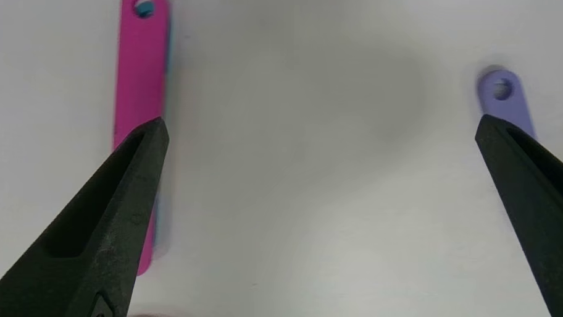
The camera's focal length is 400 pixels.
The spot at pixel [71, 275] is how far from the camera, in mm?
around 72 millimeters
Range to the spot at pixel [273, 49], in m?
around 0.18 meters
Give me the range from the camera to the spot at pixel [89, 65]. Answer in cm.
around 19 centimeters
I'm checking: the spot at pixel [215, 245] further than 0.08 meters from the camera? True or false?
true
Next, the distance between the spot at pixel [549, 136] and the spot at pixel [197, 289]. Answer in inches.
around 7 inches
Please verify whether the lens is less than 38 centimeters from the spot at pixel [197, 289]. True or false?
true
